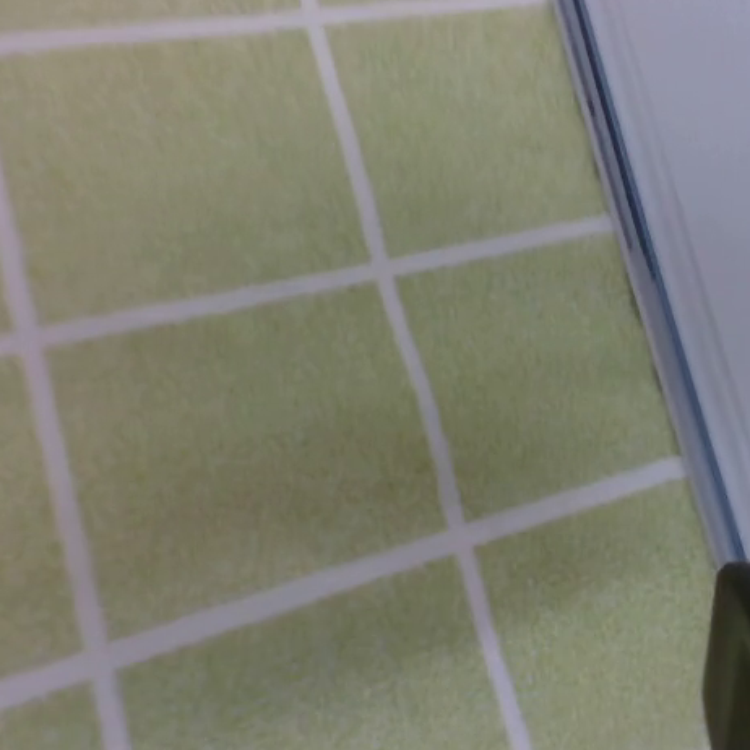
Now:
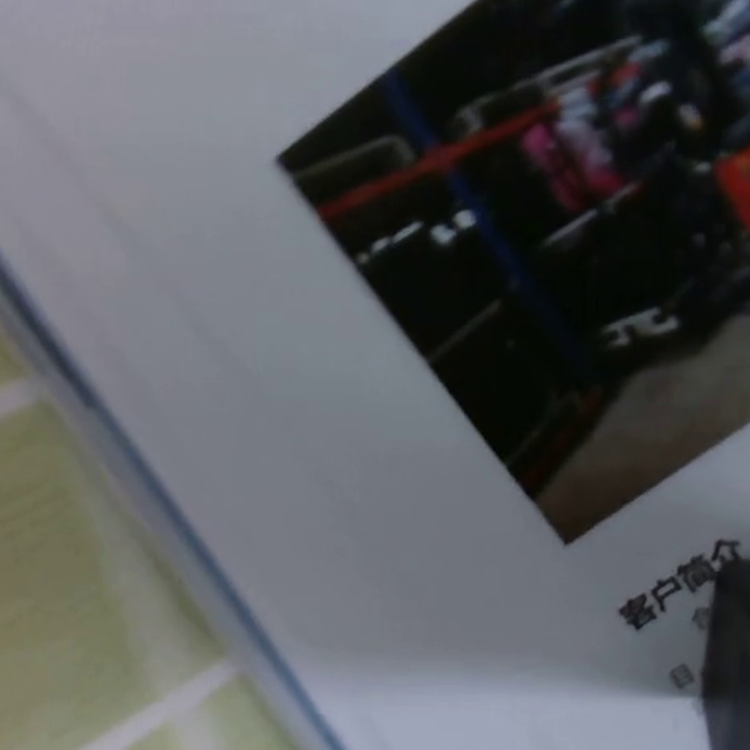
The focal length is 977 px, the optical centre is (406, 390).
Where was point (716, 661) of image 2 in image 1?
on the gripper
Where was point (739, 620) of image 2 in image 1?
on the gripper
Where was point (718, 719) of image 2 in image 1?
on the gripper
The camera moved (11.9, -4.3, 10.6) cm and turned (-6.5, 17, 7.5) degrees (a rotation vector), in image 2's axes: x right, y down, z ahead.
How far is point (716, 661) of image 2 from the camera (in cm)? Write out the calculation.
Match in image 1: it moves with the camera, so can't triangulate
Estimated depth ~ 11.2 cm
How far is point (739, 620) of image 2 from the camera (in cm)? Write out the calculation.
Match in image 1: it moves with the camera, so can't triangulate
Estimated depth ~ 10.0 cm
